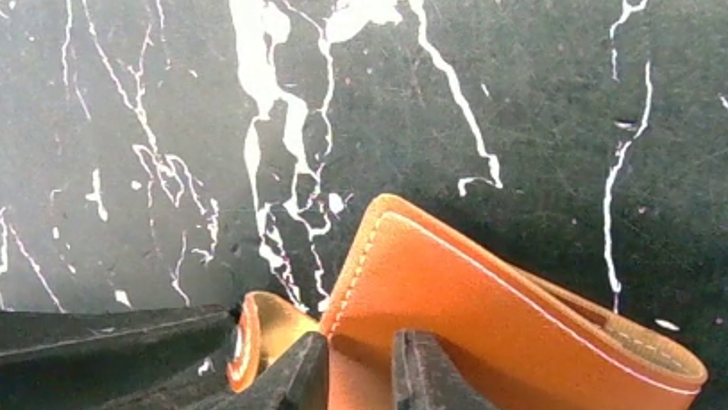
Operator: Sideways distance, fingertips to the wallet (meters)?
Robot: Right: 0.042m
